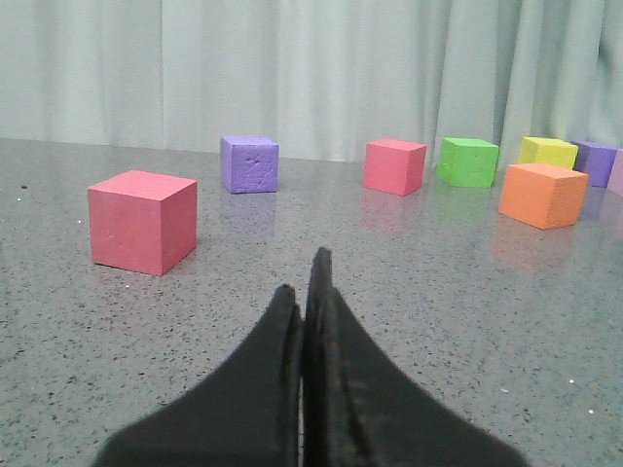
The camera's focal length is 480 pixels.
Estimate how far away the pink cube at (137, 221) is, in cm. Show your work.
Physical span ≈ 8.0 cm
Endpoints: (90, 221), (196, 223)
Span in pixels = sqrt((196 - 90)^2 + (223 - 221)^2) = 106 px
Depth = focal length * physical span / span in pixels = 480 * 8.0 / 106 = 36.2 cm
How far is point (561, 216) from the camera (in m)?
0.533
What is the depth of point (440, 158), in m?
0.719
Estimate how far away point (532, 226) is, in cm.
53.5
